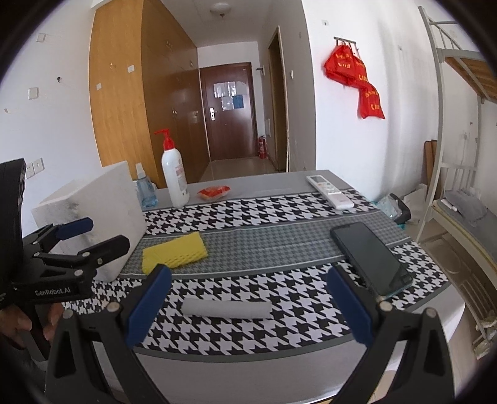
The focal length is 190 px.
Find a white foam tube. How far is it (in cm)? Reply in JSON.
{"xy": [249, 310], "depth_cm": 19.5}
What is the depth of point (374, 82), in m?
1.002
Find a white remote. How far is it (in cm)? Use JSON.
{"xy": [340, 202], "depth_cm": 37.3}
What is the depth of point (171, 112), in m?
1.723
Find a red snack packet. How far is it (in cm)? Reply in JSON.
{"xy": [211, 194], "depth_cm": 46.3}
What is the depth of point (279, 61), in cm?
202.6
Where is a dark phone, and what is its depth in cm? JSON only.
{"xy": [387, 277], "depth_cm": 19.7}
